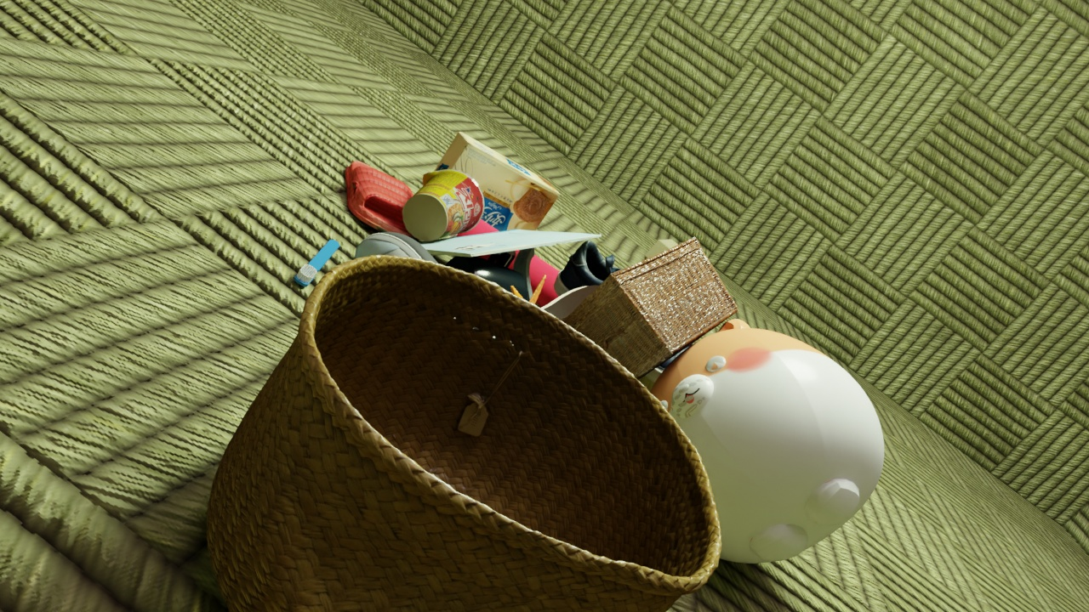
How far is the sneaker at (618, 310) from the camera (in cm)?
111.8
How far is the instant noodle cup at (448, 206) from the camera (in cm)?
112.8
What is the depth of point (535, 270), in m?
1.23
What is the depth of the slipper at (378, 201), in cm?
118.5
